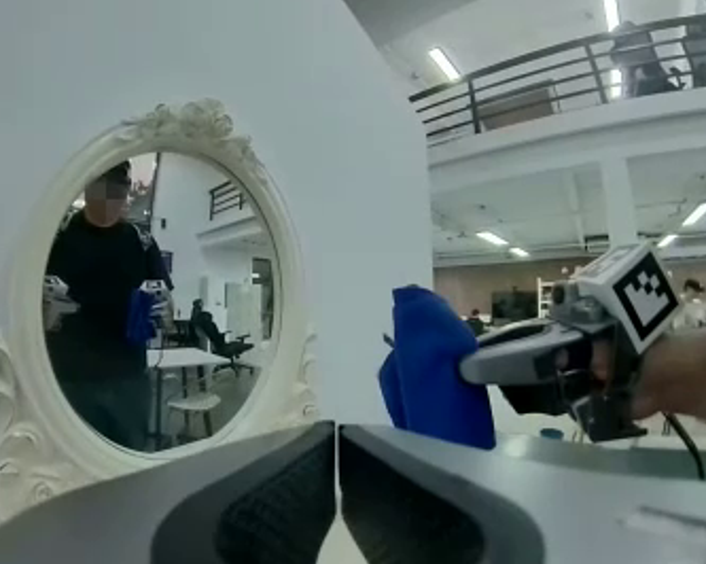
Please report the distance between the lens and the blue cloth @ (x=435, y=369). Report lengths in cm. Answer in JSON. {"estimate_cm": 25.4}
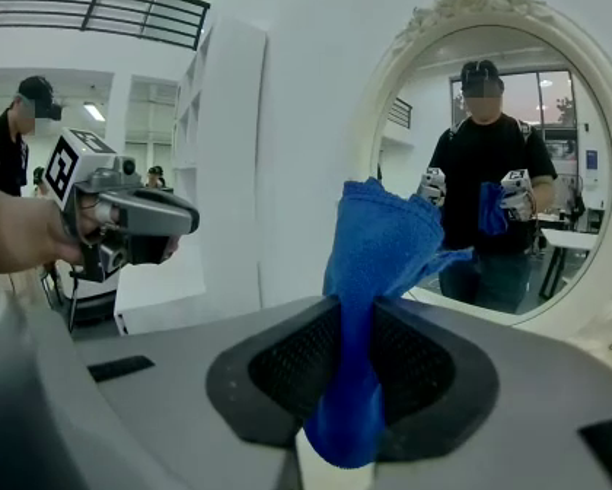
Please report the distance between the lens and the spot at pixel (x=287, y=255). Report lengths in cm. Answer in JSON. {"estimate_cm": 86.0}
